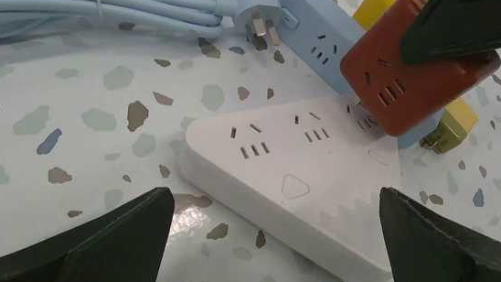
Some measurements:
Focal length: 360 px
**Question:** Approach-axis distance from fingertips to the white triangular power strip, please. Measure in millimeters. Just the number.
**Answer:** 37

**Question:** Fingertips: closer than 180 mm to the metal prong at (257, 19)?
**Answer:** Yes.

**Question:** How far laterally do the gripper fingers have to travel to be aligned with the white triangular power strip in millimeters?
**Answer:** right 12

